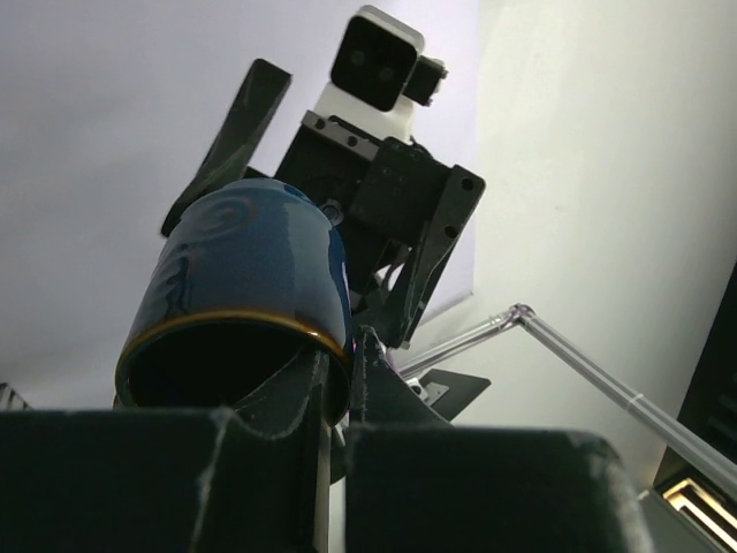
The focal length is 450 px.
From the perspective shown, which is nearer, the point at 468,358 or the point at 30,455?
the point at 30,455

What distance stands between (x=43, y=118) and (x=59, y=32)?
3.82 inches

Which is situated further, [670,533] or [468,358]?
[670,533]

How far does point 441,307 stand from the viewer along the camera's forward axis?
3.476 feet

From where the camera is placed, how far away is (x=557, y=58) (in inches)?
34.26

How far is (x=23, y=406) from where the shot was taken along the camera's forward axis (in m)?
0.675

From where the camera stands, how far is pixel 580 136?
1.008 m

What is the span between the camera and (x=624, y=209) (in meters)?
1.217

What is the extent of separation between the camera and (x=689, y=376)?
2124mm

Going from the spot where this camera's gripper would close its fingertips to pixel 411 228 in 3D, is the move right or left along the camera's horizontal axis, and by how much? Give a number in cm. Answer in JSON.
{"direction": "right", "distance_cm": 3.0}

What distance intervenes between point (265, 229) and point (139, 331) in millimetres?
44

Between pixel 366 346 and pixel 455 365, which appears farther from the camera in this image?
pixel 455 365

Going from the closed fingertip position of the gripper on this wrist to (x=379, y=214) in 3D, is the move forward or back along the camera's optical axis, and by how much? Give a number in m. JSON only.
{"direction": "forward", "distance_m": 0.093}

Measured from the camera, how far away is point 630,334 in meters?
1.604

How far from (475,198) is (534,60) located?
0.767 metres

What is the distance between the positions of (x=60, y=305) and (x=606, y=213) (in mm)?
1228

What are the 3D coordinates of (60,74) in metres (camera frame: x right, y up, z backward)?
(-0.352, 0.236, -0.513)

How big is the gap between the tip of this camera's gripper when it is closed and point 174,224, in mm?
79

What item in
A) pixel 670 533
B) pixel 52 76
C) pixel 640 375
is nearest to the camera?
pixel 52 76

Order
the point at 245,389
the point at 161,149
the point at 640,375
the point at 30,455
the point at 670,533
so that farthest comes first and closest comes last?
the point at 670,533 > the point at 640,375 > the point at 161,149 > the point at 245,389 > the point at 30,455

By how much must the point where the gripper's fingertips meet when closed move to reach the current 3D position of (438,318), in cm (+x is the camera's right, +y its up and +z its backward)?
(17.8, -7.7, -94.3)

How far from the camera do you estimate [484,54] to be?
79.3 centimetres

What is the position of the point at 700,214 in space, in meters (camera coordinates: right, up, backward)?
(1.062, 0.205, -1.418)

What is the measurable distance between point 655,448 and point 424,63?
2.853 metres

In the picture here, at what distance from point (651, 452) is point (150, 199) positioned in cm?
276.8

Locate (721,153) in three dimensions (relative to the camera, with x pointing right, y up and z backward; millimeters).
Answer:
(1036, 367, -1302)

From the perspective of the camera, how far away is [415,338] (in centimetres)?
109.1
